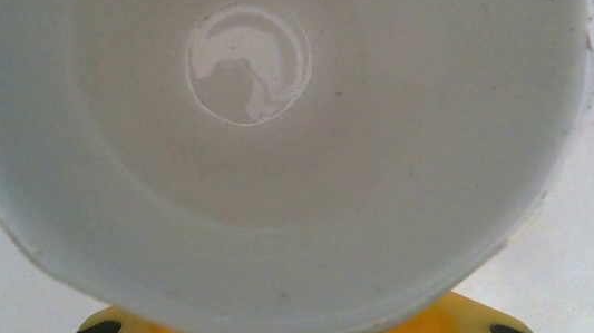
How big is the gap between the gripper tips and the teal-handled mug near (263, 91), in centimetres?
~7.0 centimetres
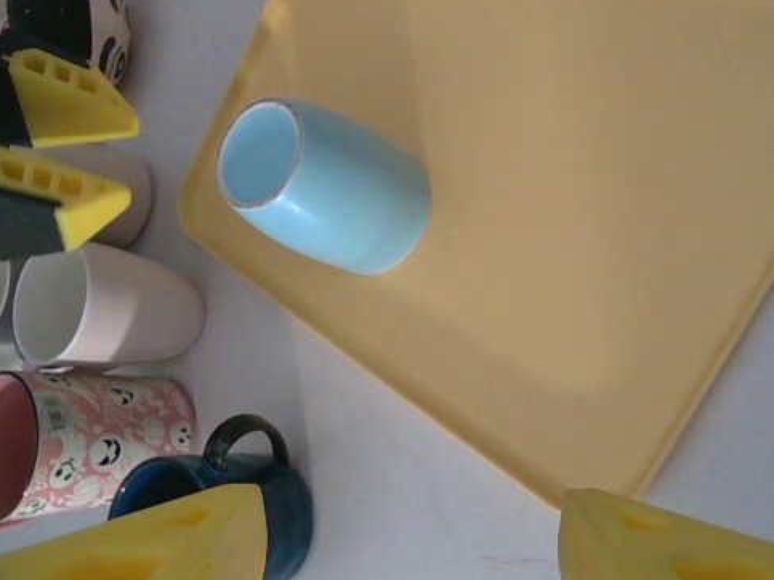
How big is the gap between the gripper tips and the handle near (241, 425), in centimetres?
~25.9 centimetres
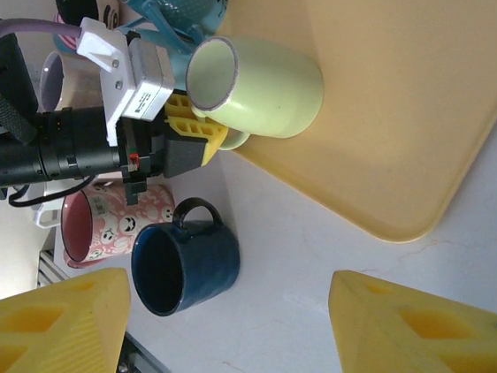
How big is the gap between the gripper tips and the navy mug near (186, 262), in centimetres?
~23.6 centimetres
